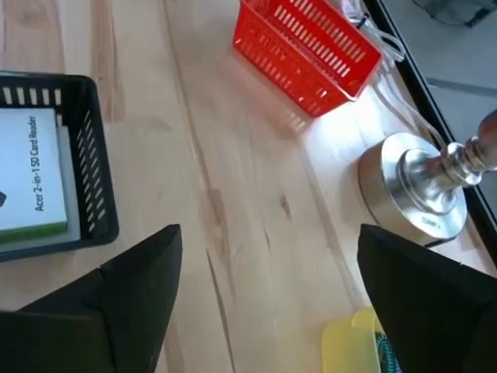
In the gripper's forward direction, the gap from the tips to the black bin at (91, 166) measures 109mm.
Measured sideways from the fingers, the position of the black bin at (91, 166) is 108mm left.
